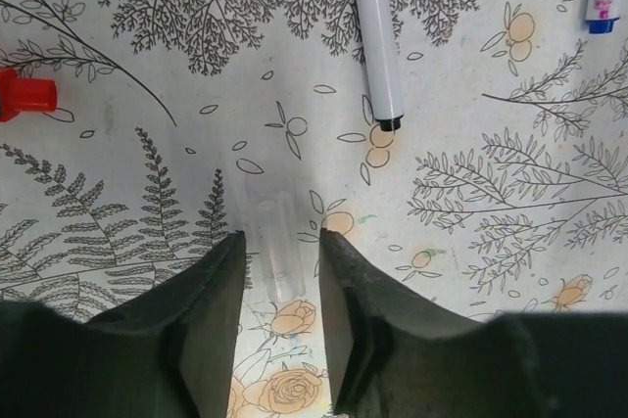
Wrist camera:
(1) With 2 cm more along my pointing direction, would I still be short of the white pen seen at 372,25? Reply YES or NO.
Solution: YES.
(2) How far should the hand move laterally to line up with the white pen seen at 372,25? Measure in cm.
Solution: 2.9 cm to the right.
